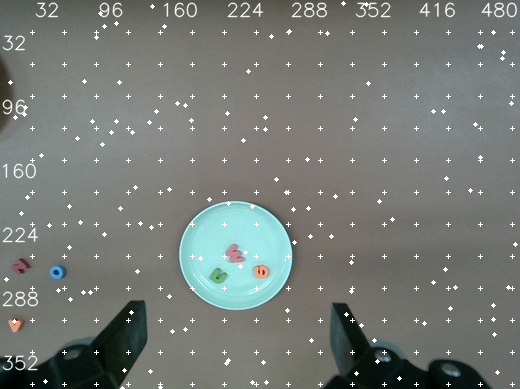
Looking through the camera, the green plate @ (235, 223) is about 563 millimeters away.
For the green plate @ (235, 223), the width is 200 millimeters.
